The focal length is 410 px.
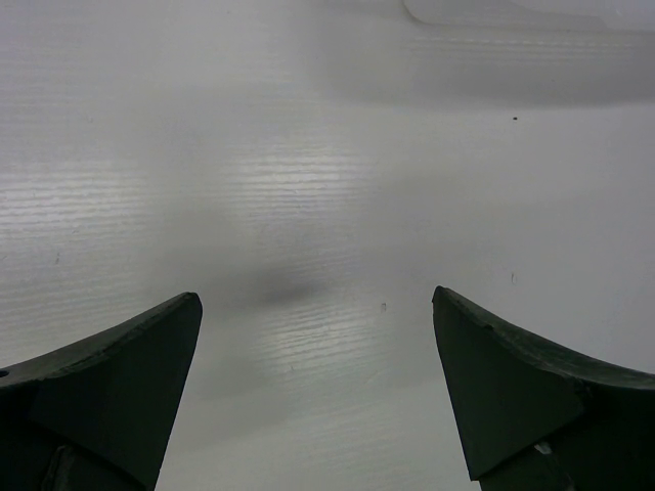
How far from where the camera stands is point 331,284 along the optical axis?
222 mm

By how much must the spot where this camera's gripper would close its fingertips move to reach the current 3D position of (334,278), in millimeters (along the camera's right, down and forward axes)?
(8, -3, 73)

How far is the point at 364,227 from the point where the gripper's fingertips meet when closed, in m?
0.086

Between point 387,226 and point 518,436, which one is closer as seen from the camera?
point 518,436

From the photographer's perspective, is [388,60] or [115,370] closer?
[115,370]

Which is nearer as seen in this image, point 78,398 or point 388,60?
point 78,398

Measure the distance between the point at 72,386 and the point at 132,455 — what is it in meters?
0.033

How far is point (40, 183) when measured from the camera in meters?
0.178

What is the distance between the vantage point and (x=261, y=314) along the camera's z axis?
0.695 feet

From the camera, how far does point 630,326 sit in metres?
0.294

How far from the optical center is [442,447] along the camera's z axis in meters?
0.253

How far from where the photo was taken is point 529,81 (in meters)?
0.251

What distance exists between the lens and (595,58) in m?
0.265

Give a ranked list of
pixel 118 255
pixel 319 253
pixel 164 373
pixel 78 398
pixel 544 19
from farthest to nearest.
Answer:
pixel 544 19 → pixel 319 253 → pixel 118 255 → pixel 164 373 → pixel 78 398

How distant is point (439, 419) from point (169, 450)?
6.18 inches

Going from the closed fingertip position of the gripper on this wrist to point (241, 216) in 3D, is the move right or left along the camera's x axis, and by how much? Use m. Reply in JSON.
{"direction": "left", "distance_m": 0.040}

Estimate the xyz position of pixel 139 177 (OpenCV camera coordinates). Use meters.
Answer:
(-0.089, -0.033, 0.190)

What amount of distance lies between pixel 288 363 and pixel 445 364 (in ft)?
0.347

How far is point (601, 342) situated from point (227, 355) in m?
0.260

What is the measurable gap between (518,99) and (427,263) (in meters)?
0.118

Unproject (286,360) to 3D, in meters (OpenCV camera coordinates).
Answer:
(-0.023, 0.060, 0.218)

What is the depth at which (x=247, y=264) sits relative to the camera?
208 millimetres

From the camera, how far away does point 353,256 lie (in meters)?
0.225

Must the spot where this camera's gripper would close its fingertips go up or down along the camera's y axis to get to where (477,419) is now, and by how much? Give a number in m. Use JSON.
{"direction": "down", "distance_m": 0.026}

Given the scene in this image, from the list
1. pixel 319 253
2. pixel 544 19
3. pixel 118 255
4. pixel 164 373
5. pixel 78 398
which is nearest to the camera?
pixel 78 398

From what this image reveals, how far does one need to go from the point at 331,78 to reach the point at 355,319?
132mm

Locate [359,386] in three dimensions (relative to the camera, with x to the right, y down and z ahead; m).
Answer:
(0.017, 0.079, 0.232)
